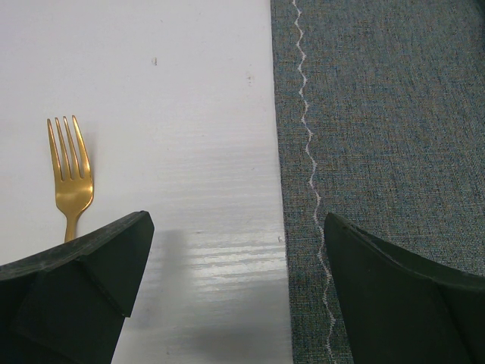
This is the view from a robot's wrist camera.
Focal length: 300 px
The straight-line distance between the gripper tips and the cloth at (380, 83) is 15 centimetres.
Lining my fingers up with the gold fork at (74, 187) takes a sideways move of 11 centimetres left.
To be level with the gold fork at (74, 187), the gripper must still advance 4 centimetres.
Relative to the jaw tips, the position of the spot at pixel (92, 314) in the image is lower.
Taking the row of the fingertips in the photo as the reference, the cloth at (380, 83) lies above it.
